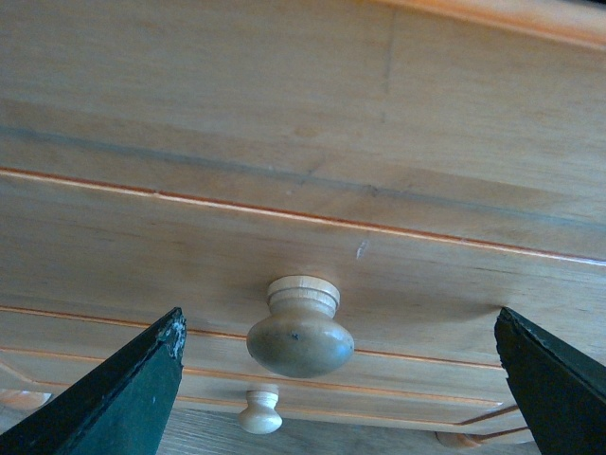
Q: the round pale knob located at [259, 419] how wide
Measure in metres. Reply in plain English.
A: The round pale knob located at [259, 419] is approximately 0.02 m in width.
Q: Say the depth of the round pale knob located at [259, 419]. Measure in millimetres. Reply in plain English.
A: The z-distance from the camera to the round pale knob located at [259, 419] is 204 mm.
